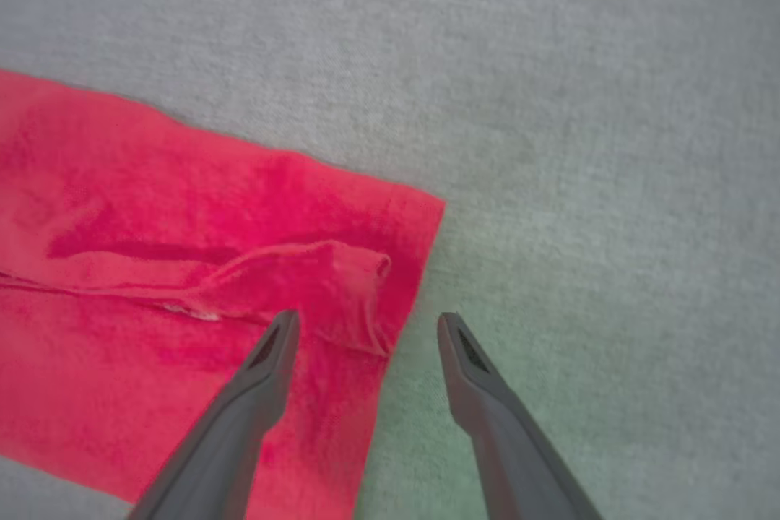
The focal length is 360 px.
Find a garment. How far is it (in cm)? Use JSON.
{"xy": [118, 235], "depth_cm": 13.5}
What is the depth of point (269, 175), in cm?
12.7
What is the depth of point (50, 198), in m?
0.14
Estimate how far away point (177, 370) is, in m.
0.13
